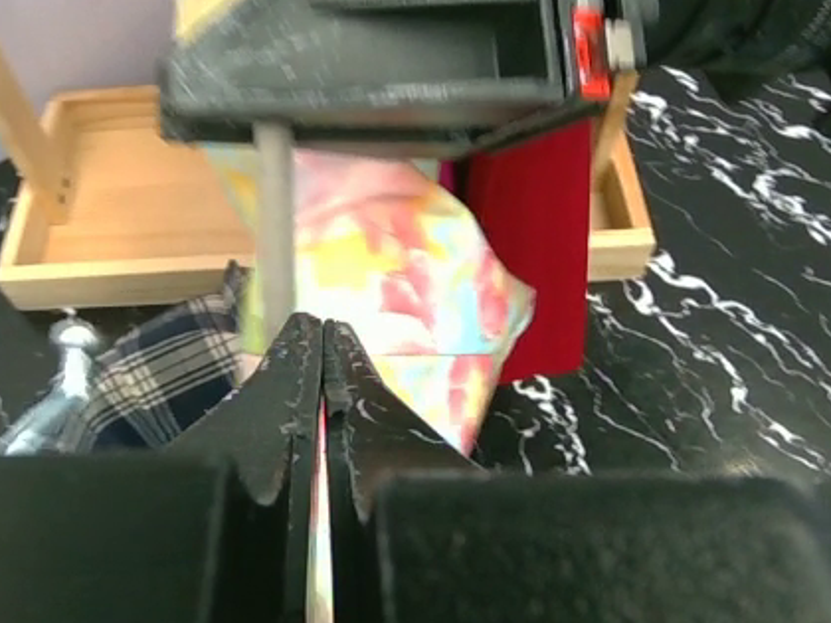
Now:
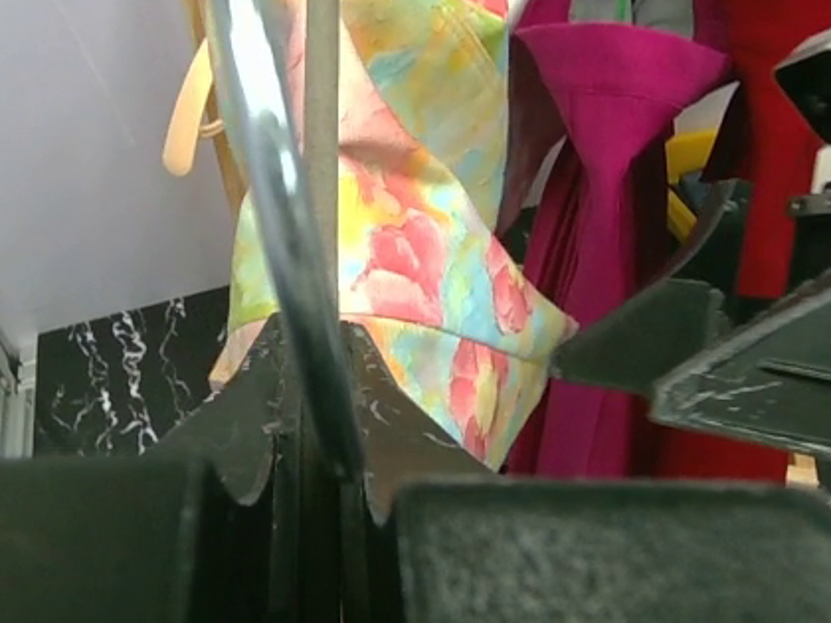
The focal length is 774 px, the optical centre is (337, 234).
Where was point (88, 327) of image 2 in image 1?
out of view
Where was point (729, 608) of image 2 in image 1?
on the gripper
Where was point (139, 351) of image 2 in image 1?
out of view
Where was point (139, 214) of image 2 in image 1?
out of view
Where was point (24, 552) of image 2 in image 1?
on the gripper
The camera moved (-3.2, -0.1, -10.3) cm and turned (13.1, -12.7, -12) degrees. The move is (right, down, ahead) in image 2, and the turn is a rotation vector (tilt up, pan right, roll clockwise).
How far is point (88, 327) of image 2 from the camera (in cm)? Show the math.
Same point in image 1: out of view, so can't triangulate
Depth by eye: about 96.4 cm
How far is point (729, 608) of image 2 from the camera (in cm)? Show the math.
Same point in image 1: it moves with the camera, so can't triangulate
Depth by eye: about 3.0 cm
